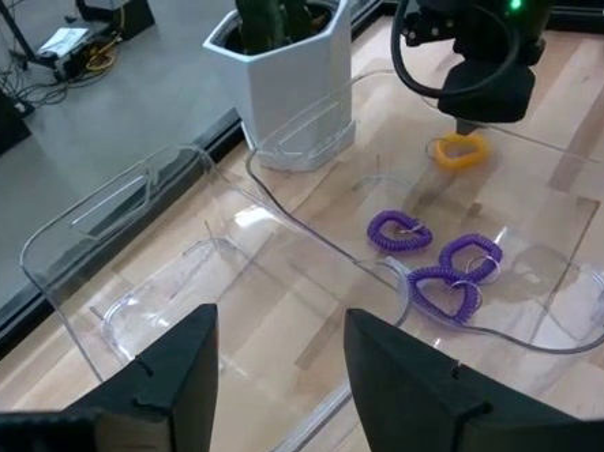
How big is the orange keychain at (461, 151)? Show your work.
Real span ≈ 5.1 cm
Endpoints: (434, 151), (488, 151)
Span in the image = 488 − 434 = 54 px
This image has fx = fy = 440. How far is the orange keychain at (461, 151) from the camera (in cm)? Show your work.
Depth = focal length × real span ÷ span in the image = 440 × 5.1 ÷ 54 = 41.6 cm
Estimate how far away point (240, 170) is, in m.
0.508
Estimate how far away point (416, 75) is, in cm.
55.3
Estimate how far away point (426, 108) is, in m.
0.508
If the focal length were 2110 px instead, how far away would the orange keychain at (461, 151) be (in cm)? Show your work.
Depth = focal length × real span ÷ span in the image = 2110 × 5.1 ÷ 54 = 199.3 cm
